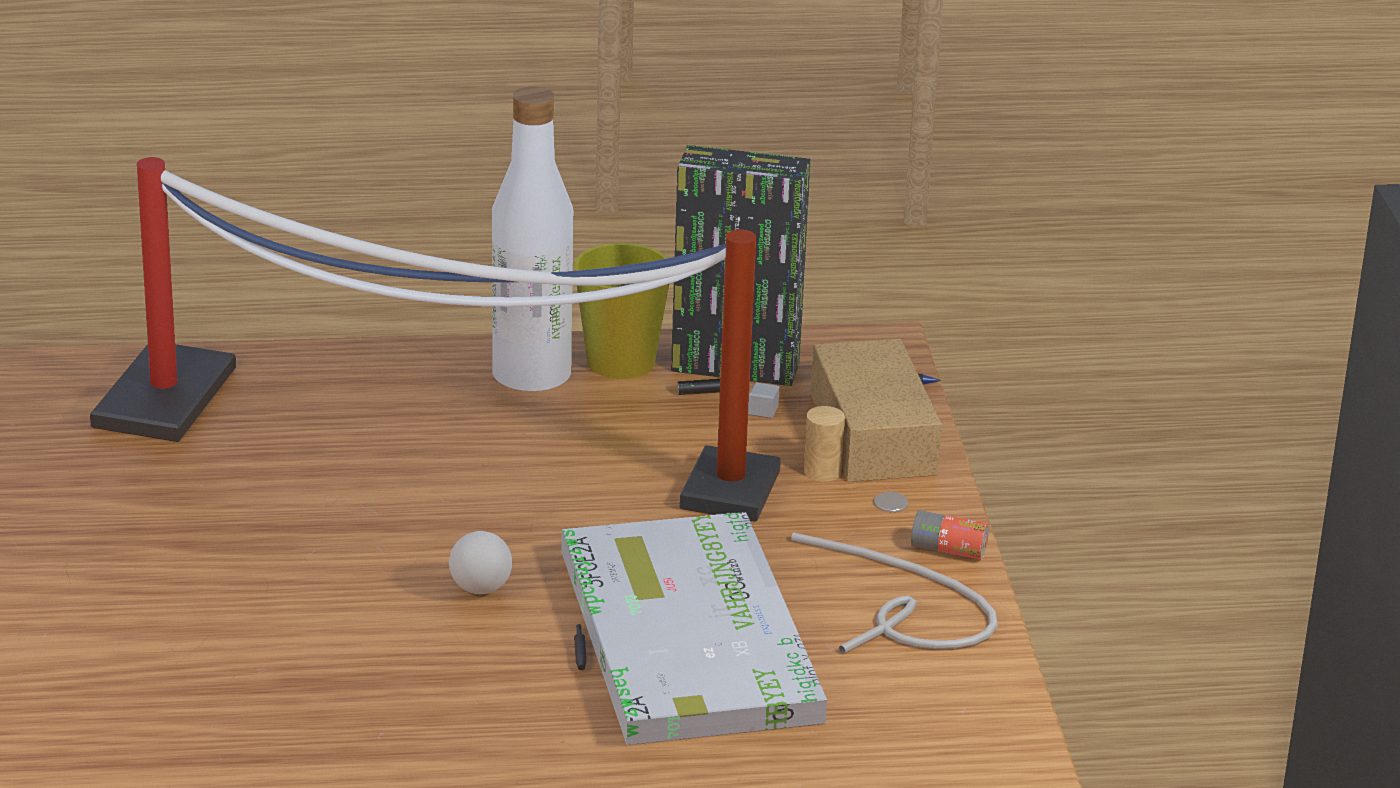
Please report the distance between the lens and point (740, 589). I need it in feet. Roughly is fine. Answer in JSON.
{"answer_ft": 7}
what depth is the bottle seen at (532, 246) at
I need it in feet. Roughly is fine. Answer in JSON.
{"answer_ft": 8}
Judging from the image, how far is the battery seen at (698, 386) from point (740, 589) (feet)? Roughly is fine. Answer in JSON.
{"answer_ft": 1}
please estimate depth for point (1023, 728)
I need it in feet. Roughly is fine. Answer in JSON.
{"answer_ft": 7}
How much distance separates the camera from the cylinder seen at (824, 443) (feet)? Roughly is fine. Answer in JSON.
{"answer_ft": 8}
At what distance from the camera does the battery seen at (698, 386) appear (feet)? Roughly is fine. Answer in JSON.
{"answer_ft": 8}
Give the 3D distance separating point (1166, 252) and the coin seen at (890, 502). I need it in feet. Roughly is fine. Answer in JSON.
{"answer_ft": 6}
